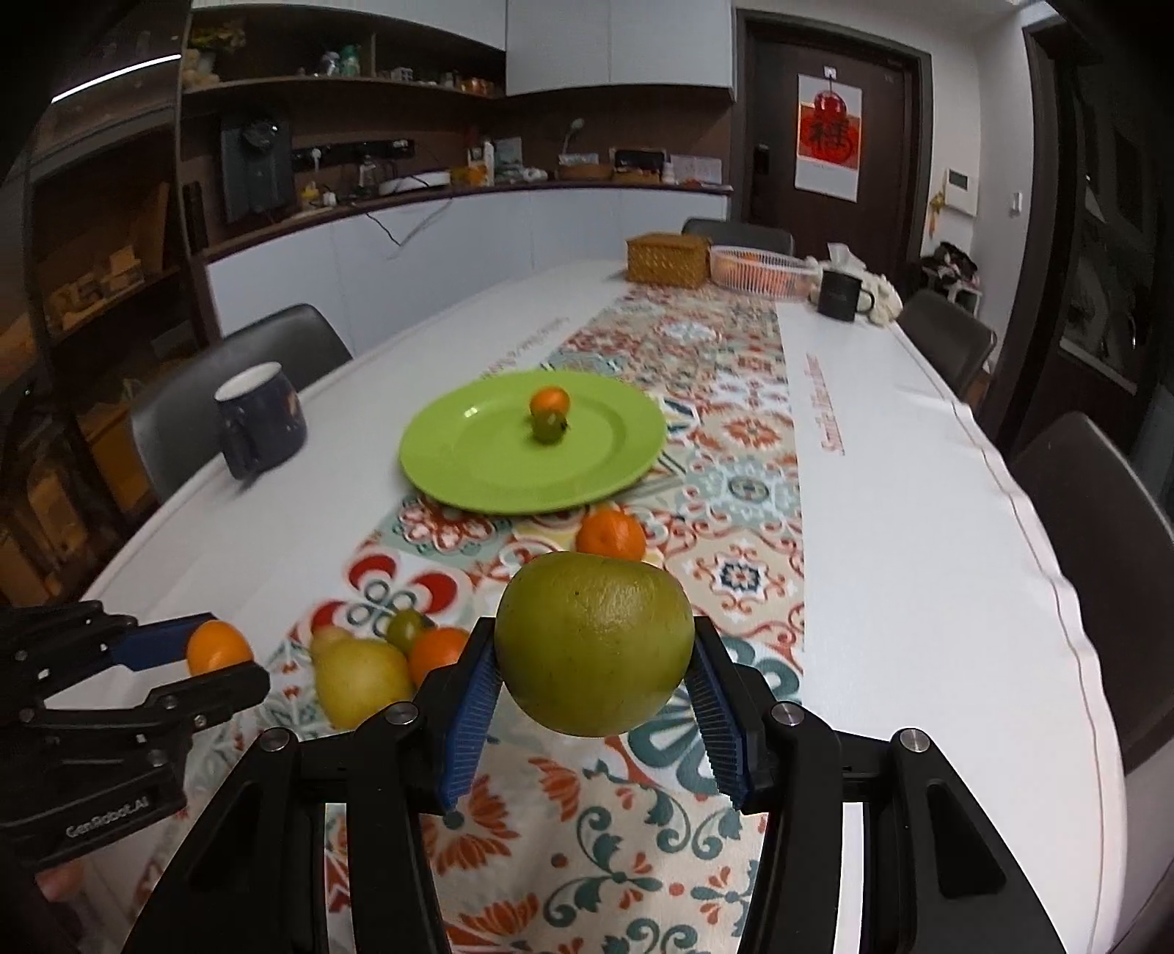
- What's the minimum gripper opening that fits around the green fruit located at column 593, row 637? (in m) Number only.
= 0.044
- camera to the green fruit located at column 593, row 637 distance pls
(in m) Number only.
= 0.089
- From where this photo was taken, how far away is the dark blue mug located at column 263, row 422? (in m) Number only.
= 0.334
